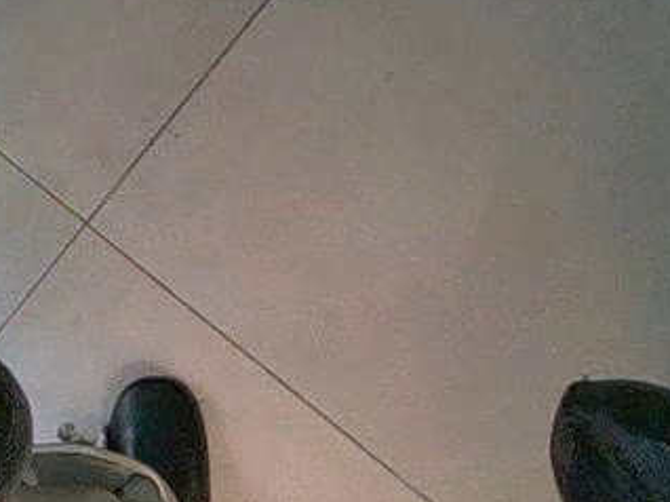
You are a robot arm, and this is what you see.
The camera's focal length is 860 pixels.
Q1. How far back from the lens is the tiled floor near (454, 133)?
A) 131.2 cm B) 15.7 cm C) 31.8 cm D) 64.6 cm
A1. D) 64.6 cm

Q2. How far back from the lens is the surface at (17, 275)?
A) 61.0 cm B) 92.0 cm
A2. A) 61.0 cm

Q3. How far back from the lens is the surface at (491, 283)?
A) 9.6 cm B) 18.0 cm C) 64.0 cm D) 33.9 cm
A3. C) 64.0 cm

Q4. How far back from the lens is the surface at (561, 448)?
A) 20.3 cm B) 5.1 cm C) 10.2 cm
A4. C) 10.2 cm

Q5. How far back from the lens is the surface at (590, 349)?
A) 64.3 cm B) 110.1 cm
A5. A) 64.3 cm

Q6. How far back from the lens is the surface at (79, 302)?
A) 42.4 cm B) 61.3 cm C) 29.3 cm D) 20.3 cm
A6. B) 61.3 cm

